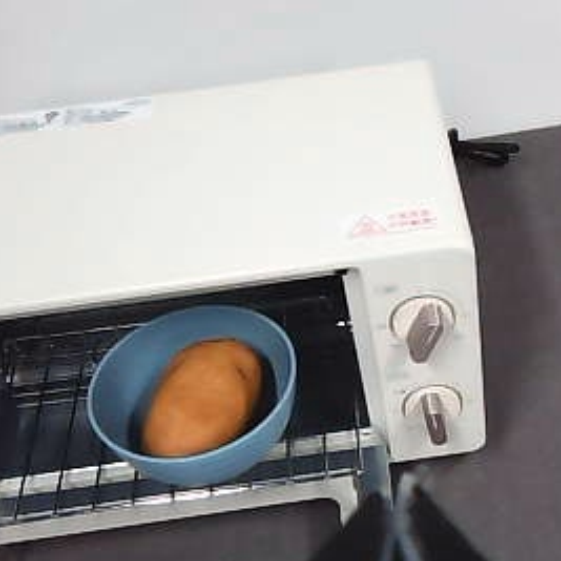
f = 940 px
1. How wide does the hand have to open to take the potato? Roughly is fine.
Roughly 6 centimeters
